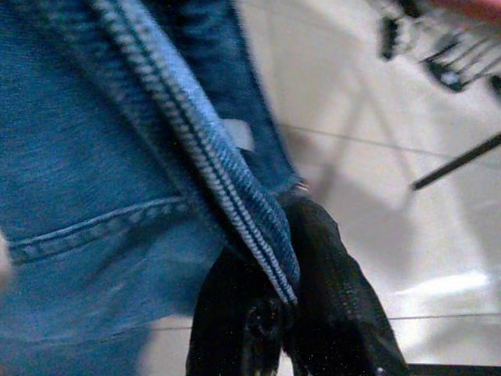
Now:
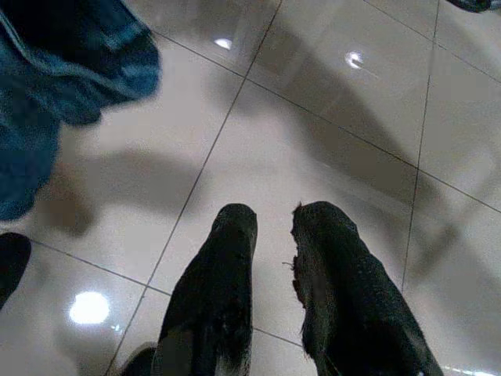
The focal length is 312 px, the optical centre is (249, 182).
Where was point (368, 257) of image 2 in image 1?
on the gripper
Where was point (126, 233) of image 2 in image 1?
out of view
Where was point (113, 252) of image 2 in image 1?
out of view
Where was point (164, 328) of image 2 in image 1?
on the gripper
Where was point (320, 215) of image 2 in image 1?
on the gripper
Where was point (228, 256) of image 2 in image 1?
on the gripper
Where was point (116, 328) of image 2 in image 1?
out of view
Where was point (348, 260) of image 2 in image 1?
on the gripper
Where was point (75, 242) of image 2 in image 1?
out of view
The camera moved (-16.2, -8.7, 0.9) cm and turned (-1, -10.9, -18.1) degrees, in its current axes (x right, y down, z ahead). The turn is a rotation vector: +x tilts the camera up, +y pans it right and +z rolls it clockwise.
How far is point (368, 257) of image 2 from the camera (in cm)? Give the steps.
In image 1: it moves with the camera, so can't triangulate
Depth ≈ 7.0 cm
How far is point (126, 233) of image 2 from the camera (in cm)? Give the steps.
In image 1: out of view, so can't triangulate
Depth ≈ 62.9 cm
